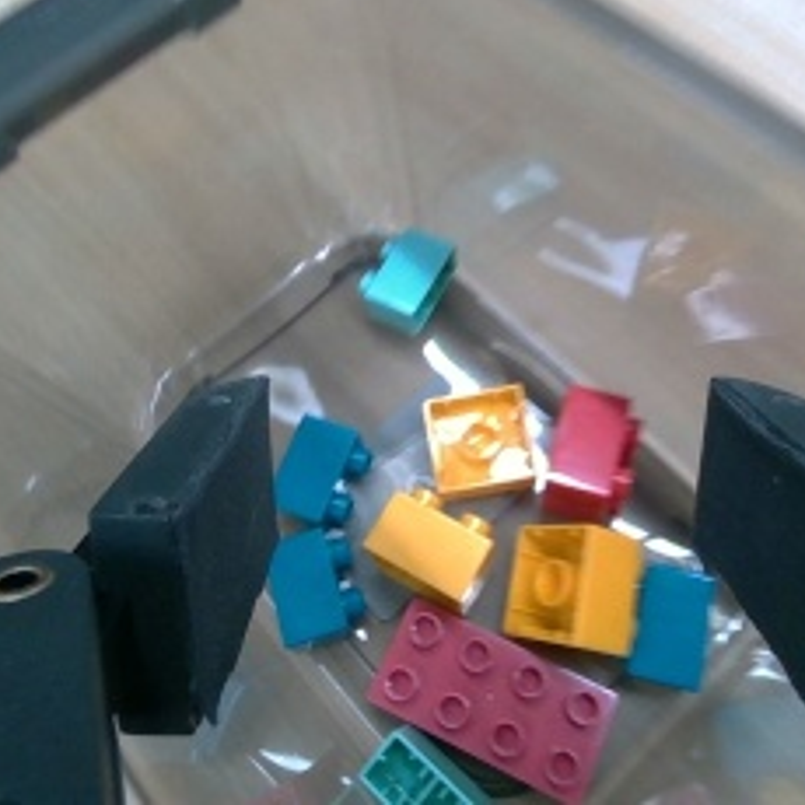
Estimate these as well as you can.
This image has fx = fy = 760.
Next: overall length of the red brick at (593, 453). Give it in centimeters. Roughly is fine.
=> about 4 centimeters
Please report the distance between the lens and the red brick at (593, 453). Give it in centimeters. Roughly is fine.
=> about 22 centimeters
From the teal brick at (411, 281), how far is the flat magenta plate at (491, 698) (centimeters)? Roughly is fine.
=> about 13 centimeters
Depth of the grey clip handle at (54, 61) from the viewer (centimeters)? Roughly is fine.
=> about 19 centimeters
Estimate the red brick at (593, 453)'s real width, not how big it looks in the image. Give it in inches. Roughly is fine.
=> about 1 inch
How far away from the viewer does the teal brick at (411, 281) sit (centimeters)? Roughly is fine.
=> about 26 centimeters
